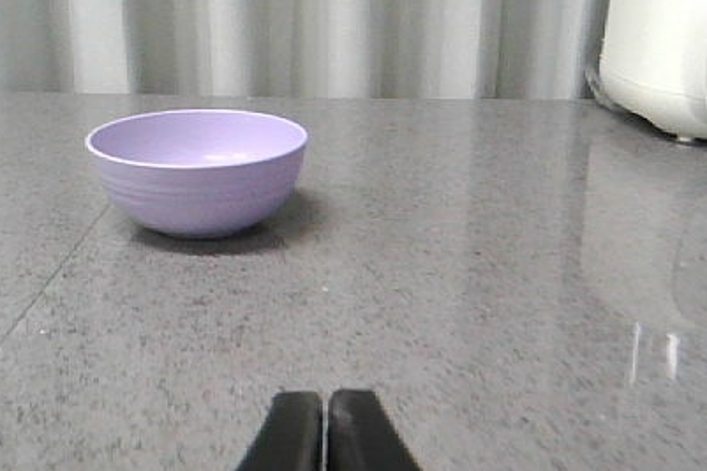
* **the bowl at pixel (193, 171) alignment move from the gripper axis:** left: 68 millimetres, down: 66 millimetres
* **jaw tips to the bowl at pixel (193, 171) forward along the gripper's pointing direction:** 351 millimetres
